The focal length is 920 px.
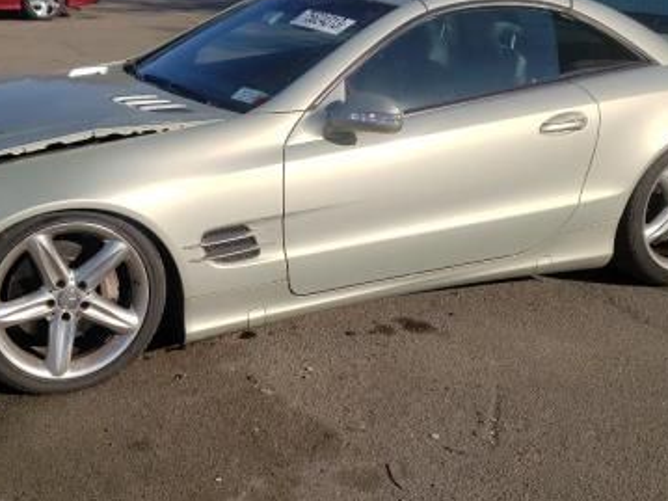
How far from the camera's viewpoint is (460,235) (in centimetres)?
371

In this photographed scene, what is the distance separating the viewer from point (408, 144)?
3.51 meters

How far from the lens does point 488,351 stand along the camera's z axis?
3.64 metres

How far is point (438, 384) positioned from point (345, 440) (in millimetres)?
525

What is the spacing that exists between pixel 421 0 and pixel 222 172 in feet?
3.95

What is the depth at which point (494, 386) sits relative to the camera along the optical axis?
134 inches

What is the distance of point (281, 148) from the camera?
3306mm

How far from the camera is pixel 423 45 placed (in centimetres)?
370

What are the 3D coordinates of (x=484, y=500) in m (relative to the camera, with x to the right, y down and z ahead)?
(0.43, 0.71, 2.73)

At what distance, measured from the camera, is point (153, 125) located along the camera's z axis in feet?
10.7

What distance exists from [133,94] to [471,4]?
4.82ft

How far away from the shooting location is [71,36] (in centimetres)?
1346

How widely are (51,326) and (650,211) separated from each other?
273 cm

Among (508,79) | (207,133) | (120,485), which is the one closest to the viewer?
(120,485)

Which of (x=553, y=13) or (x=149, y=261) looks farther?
(x=553, y=13)

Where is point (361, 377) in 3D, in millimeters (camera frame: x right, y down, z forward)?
(99, 455, 3401)

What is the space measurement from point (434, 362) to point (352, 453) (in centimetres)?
72

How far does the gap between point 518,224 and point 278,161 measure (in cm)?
112

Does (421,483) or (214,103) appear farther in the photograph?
(214,103)

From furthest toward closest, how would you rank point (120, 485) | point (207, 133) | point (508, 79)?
point (508, 79) → point (207, 133) → point (120, 485)

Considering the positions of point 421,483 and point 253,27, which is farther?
point 253,27

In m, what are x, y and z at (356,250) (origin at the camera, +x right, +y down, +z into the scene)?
(0.08, 0.00, 3.49)

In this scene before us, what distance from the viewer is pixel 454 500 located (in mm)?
2729
